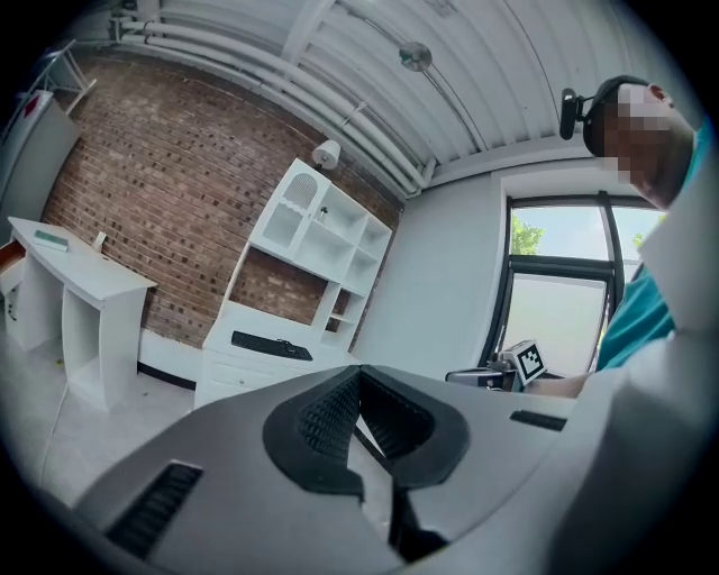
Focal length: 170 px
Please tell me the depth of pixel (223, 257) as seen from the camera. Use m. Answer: 1.050
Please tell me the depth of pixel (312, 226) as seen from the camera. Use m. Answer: 1.196
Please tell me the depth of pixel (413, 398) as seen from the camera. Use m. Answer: 0.065
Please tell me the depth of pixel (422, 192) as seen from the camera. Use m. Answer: 1.831
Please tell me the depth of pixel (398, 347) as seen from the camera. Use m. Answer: 1.411
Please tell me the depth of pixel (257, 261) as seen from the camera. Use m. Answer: 1.196
